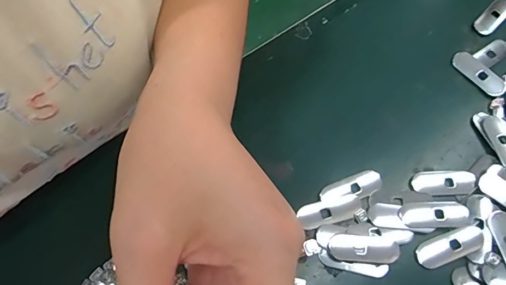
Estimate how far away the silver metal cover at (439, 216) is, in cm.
28.8
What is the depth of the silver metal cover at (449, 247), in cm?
28.1
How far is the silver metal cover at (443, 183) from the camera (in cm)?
30.2
